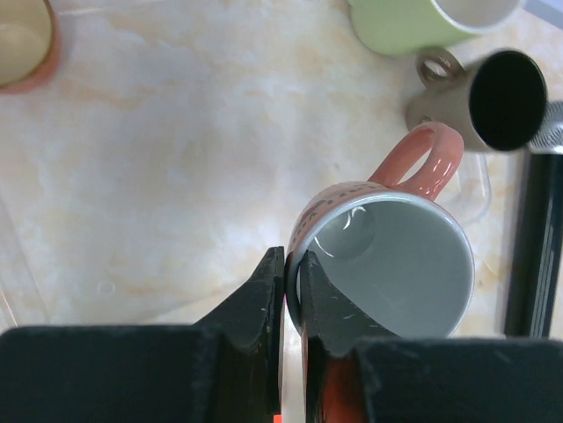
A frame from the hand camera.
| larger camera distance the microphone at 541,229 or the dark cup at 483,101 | the microphone |
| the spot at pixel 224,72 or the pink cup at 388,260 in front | the pink cup at 388,260 |
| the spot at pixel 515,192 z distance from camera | 36.5cm |
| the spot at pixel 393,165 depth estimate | 15.6cm |
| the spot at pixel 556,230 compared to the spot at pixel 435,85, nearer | the spot at pixel 435,85 |
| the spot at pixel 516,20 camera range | 34.9cm |
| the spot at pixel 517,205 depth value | 36.7cm |
